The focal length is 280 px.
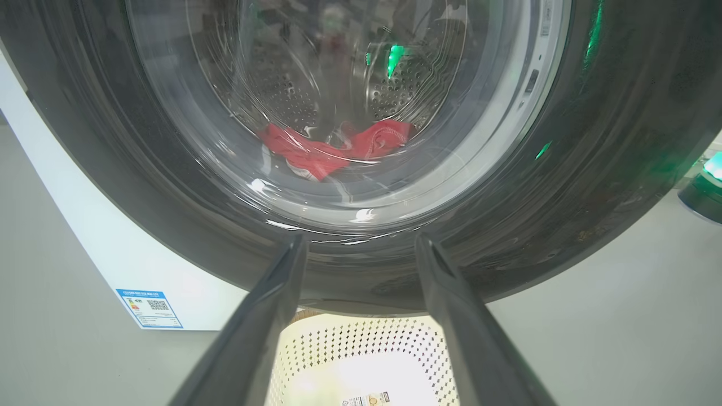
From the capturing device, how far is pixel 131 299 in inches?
16.53

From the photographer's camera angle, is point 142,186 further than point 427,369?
No

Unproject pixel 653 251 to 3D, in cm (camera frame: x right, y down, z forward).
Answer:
(104.5, 11.4, 93.9)

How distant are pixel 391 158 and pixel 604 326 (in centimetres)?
72.2

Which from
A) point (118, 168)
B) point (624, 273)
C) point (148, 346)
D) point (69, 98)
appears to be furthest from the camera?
point (624, 273)

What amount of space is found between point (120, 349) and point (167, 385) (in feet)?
0.425

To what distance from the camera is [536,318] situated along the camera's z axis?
0.648 meters

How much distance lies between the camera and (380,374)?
0.500 meters

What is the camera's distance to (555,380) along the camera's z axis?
0.536 metres

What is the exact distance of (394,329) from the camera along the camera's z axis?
0.490m

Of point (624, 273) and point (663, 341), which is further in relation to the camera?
point (624, 273)

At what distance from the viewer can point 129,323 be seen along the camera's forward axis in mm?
512

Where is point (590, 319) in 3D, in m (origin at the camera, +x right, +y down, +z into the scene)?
(0.571, 0.250, 0.666)

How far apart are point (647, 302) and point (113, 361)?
1.270m

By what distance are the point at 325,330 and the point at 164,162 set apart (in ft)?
1.096

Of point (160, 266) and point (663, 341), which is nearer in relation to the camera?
point (160, 266)

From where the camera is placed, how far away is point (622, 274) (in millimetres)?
819

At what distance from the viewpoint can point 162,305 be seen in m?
0.435

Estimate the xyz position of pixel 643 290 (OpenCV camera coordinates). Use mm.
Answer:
(829, 211, 774)

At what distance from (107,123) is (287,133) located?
0.174 meters

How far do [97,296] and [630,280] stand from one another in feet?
4.550

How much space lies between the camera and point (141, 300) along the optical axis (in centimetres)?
42.3

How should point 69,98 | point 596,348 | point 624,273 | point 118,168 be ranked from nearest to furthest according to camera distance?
point 69,98 → point 118,168 → point 596,348 → point 624,273
